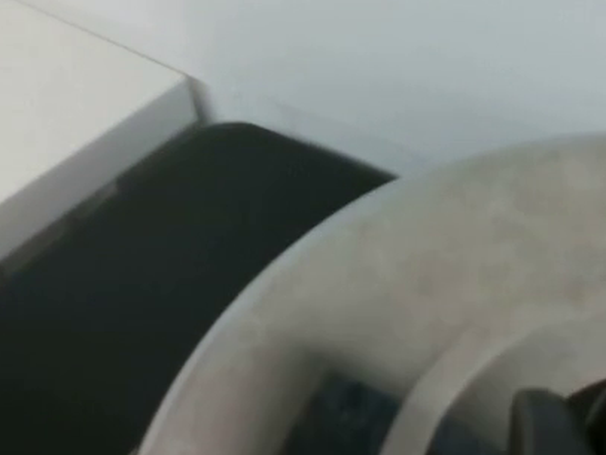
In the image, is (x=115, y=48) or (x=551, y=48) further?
(x=115, y=48)

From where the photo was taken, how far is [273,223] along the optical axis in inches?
13.79

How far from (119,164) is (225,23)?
0.078m

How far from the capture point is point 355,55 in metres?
0.357

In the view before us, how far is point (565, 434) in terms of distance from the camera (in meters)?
0.100

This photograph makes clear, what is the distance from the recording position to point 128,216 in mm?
358

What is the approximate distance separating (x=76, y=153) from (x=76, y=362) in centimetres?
10.0

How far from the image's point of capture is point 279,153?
0.380 m

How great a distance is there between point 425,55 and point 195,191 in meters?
0.107

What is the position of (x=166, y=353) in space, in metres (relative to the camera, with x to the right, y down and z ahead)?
(-0.047, 0.043, 0.311)

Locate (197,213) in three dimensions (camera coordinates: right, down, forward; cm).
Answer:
(-4.2, -0.6, 35.7)

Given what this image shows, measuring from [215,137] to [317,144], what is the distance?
45mm

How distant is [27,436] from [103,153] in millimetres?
135

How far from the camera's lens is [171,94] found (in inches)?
16.27

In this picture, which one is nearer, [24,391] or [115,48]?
[24,391]

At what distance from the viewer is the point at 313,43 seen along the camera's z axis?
368 millimetres

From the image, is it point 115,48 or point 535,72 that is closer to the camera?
point 535,72

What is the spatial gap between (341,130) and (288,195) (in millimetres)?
42

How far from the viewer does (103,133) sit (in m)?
0.383

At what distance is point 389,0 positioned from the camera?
32.9cm

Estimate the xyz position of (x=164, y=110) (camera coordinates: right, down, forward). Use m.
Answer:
(-0.063, -0.053, 0.411)
